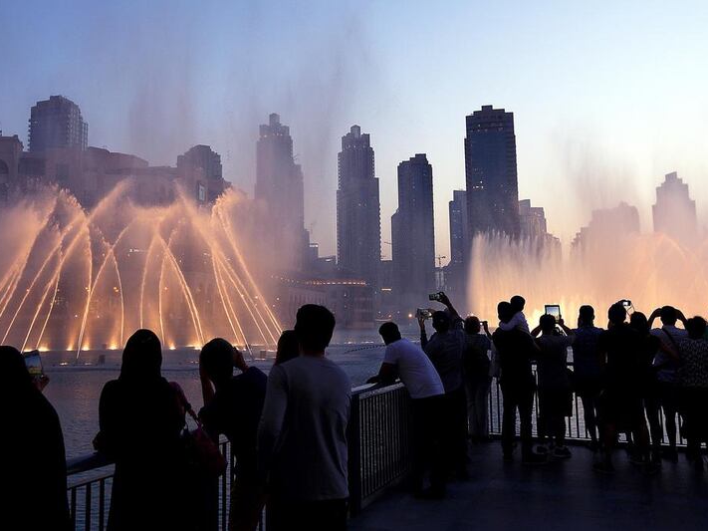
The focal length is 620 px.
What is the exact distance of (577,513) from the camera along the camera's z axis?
6658 millimetres

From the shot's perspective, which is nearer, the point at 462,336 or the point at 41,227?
the point at 462,336

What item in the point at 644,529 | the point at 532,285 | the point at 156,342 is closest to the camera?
the point at 156,342

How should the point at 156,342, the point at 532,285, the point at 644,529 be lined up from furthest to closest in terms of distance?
the point at 532,285 → the point at 644,529 → the point at 156,342

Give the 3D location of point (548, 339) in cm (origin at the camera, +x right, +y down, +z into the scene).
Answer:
(287, 109, 926)

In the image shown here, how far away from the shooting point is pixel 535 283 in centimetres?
6081

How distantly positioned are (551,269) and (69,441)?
166 feet

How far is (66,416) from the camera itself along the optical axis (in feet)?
68.2

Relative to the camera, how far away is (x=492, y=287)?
63251 mm

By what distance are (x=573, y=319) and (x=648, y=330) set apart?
49.1 metres

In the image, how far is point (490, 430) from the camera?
37.0ft

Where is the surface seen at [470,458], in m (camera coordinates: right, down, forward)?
(1.71, 2.84, 9.18)

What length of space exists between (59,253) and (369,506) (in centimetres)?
8045

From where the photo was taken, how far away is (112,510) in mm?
3493

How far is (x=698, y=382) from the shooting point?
28.2ft

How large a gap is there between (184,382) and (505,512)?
28.3 metres

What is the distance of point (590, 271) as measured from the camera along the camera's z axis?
54192mm

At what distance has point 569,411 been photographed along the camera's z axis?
9.40 metres

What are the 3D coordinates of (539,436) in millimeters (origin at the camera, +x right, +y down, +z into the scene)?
(2819, 2608, 9528)

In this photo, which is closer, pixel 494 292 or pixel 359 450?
pixel 359 450

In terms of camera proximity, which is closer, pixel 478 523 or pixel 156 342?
pixel 156 342

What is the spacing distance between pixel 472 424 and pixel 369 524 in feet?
15.0

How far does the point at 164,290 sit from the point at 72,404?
5662 centimetres
